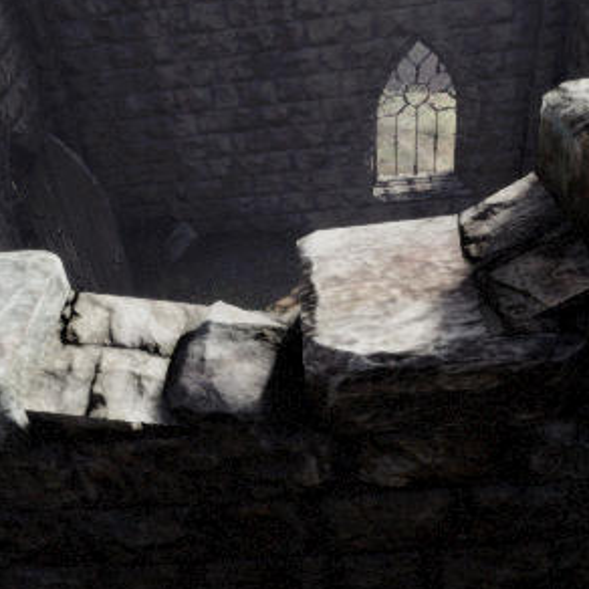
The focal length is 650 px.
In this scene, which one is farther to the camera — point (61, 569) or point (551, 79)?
point (551, 79)

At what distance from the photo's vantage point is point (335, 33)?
1059 cm

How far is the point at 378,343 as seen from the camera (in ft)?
7.82

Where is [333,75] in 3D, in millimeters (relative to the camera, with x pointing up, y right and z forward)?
(3826, 650, 11070)

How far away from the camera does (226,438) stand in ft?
8.61

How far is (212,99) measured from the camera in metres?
11.3

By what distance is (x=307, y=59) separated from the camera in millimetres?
10877

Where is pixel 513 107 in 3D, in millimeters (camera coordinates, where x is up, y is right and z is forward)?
(3357, 3849, 11674)

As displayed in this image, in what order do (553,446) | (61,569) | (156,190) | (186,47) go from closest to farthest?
(553,446) → (61,569) → (186,47) → (156,190)

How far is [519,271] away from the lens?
2455 mm

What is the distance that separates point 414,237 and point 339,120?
9.29m

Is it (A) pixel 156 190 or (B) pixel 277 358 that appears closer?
(B) pixel 277 358

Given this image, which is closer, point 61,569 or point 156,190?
point 61,569

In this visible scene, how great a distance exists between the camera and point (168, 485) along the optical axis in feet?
9.37

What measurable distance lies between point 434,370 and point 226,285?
987 cm

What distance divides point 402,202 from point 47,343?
10730 mm

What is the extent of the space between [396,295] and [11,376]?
5.02 ft

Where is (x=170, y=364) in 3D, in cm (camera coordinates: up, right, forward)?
(-30, -55, 280)

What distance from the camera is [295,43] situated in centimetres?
1069

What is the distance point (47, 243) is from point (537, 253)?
35.5 ft

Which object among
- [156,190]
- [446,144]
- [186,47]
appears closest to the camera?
[186,47]

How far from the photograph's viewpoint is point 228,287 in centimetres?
1111

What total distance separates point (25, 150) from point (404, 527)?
29.7 feet
